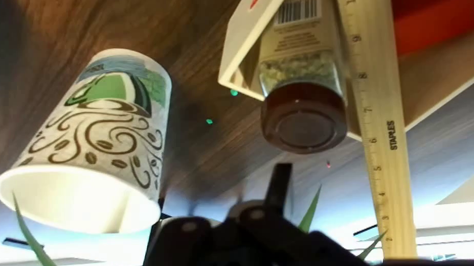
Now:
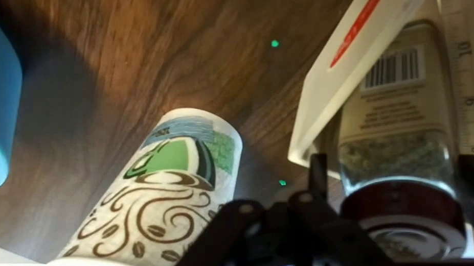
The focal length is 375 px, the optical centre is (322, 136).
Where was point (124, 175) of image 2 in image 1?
[65, 103]
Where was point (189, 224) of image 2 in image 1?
[133, 141]
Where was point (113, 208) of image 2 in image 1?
[60, 128]
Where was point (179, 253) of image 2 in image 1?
[127, 163]
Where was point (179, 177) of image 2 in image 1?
[119, 105]
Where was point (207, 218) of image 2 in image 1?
[147, 139]
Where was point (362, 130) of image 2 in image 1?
[276, 52]
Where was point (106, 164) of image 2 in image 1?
[29, 107]
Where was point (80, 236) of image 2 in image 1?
[31, 150]
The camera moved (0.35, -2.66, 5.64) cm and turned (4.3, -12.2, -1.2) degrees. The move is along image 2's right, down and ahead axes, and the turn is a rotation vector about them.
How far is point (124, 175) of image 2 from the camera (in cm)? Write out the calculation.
Match in image 1: (65, 103)
Lens distortion: small
Corrected for the turn = (65, 103) rotated by (-4.3, 12.2, 1.2) degrees = (170, 129)
Parallax in x = 170 - 124 = 46 px
Pixels from centre = 170 - 322 = -152 px
Depth = (focal length · move right - pixels from centre · move ahead) / parallax = (375 · 0.35 - (-152) · 5.64) / 46 = (131.25 - (-857.28)) / 46 = 988.53 / 46 = 21.5 cm
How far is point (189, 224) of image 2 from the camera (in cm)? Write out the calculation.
Match in image 1: (133, 141)
Lens distortion: small
Corrected for the turn = (133, 141) rotated by (-4.3, 12.2, 1.2) degrees = (224, 165)
Parallax in y = 165 - 224 = -59 px
Pixels from centre = 165 - 136 = 29 px
Depth = (focal length · move down - pixels from centre · move ahead) / parallax = (375 · (-2.66) - 29 · 5.64) / (-59) = (-997.5 - 163.56) / (-59) = -1161.06 / (-59) = 19.7 cm
